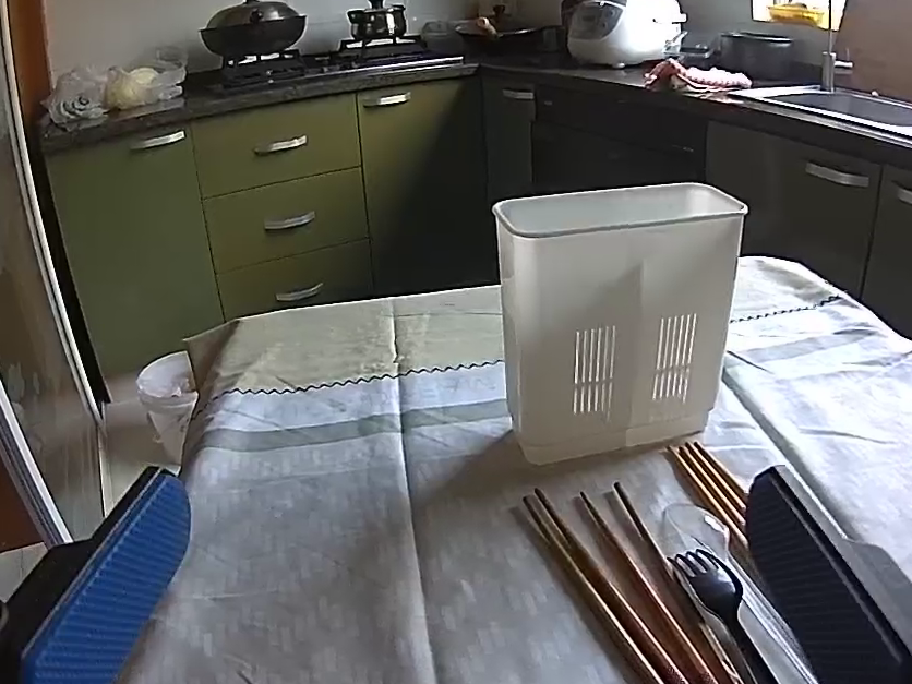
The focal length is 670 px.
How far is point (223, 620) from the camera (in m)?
0.308
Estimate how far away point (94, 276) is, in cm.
163.0
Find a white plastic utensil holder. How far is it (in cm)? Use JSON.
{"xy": [620, 327], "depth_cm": 38.2}
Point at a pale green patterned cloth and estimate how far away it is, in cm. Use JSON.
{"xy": [363, 556], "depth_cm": 35.1}
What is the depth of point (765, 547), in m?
0.097
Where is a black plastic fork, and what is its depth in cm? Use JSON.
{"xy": [745, 655], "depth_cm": 26.7}
